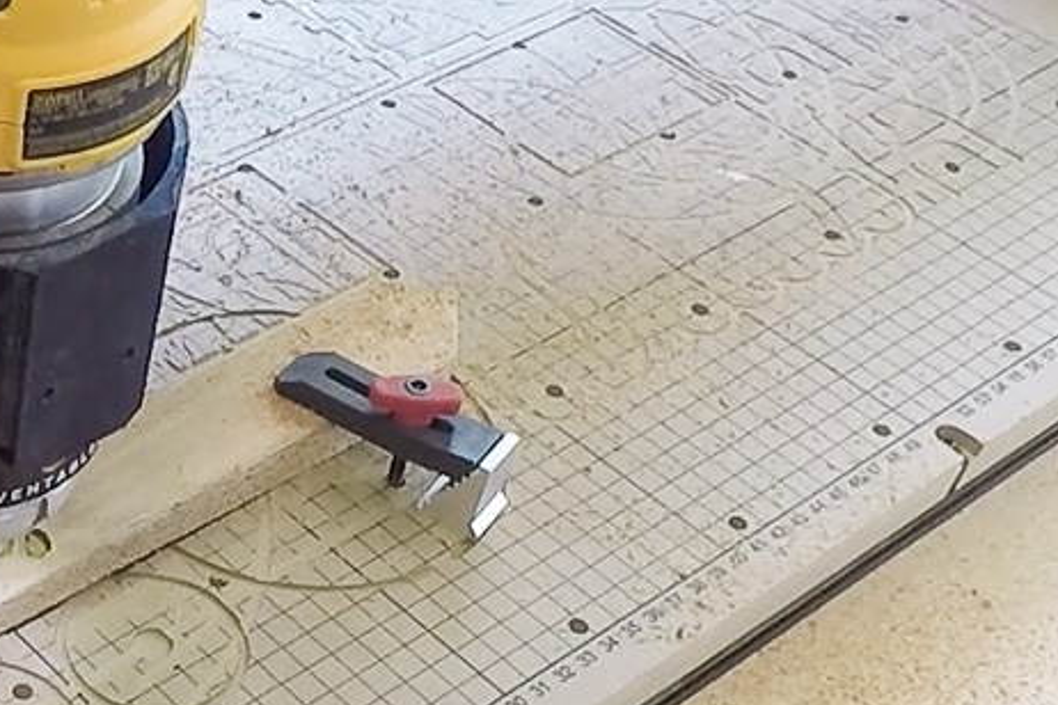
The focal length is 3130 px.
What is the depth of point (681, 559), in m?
0.997
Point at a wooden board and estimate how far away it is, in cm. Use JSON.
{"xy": [26, 577], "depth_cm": 94.4}
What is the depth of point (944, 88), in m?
1.223
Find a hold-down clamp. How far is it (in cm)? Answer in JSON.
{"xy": [413, 433], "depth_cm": 98.3}
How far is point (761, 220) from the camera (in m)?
1.138
